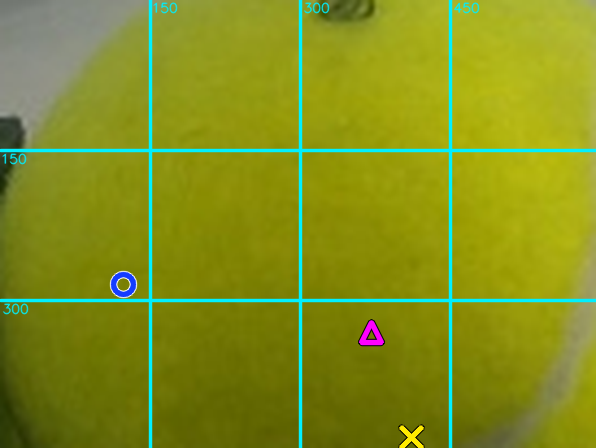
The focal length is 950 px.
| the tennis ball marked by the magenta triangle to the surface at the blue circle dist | 19 millimetres. |
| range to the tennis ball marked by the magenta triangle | 62 millimetres. |
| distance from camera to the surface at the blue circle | 69 millimetres. |
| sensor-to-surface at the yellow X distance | 61 millimetres. |
